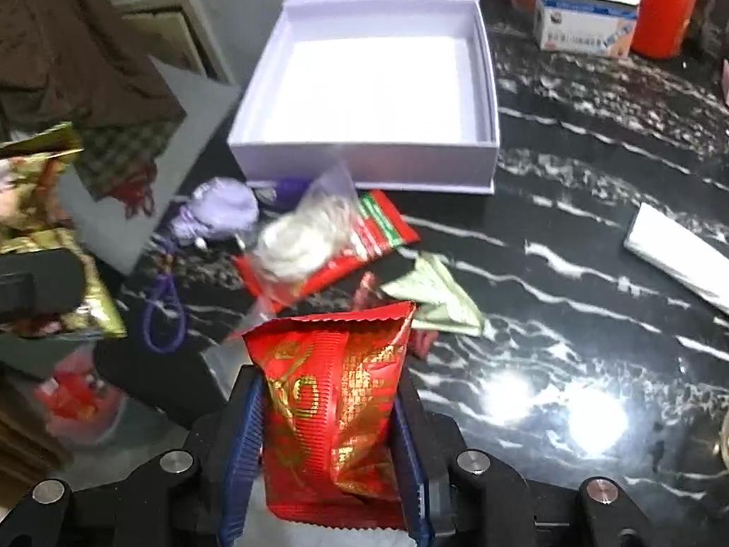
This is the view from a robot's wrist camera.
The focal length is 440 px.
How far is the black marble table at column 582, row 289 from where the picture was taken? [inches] Roughly 11.6 inches.
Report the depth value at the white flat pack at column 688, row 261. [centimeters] 26.1 centimeters or so.
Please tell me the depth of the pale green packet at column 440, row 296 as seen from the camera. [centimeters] 28.7 centimeters or so.
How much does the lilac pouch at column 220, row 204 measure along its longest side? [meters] Around 0.077 meters, longest side.
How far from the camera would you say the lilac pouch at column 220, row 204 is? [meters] 0.357 meters from the camera.
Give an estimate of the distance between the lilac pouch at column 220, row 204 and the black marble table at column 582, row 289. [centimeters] They're about 30.0 centimeters apart.
